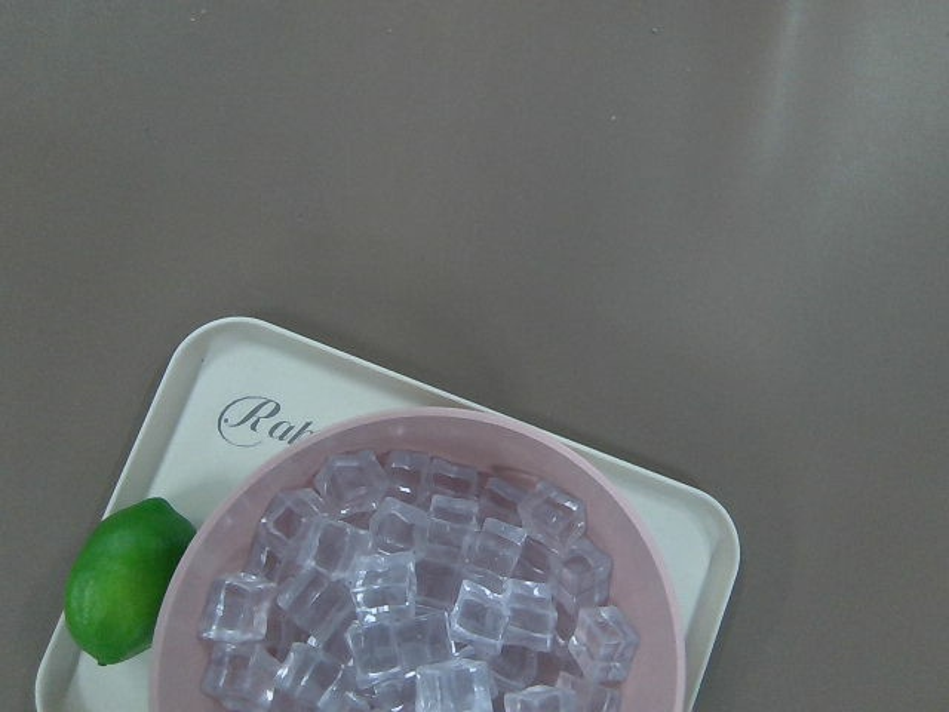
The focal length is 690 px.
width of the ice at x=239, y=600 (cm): 2.6
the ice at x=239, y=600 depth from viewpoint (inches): 11.1
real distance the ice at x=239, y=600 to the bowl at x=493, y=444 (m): 0.122
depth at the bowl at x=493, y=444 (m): 0.296
